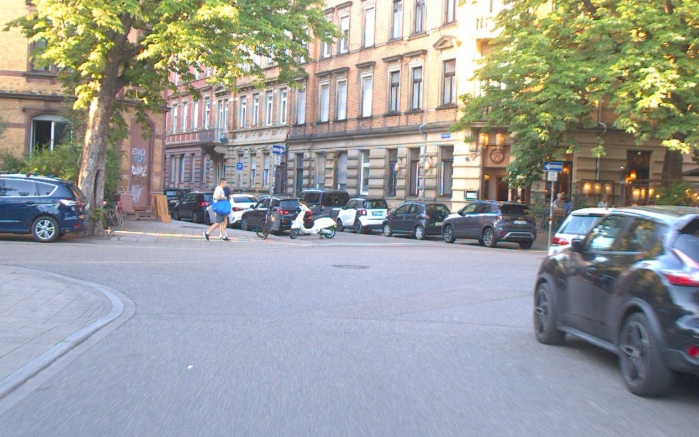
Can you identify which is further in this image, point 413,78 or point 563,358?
point 413,78

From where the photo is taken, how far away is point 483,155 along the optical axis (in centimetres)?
3843

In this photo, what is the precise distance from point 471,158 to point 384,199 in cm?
424

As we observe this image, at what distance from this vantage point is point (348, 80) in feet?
159

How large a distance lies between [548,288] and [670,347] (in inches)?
117

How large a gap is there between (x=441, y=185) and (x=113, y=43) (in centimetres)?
2009

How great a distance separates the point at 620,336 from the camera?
8.16 metres

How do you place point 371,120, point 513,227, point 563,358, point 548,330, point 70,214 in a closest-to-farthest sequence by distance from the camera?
point 563,358 < point 548,330 < point 70,214 < point 513,227 < point 371,120

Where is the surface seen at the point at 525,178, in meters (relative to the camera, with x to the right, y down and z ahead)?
(6.73, -1.45, 34.40)

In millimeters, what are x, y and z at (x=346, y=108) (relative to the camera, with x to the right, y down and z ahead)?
(-171, -5691, 48441)

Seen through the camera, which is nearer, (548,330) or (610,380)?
(610,380)

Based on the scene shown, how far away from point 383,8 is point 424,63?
5.00 meters

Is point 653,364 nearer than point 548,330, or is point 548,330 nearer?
point 653,364

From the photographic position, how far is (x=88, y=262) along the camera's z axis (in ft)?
57.3

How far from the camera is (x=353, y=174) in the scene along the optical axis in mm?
47492

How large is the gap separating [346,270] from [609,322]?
9.07 meters

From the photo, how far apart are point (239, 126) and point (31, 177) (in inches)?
1537

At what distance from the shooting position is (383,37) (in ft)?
149

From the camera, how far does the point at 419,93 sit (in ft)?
139

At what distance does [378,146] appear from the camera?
149 ft

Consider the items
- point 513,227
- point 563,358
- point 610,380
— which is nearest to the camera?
point 610,380

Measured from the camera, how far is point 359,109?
47.1 meters

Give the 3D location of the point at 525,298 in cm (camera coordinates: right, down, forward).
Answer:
(275, 118, 1413)
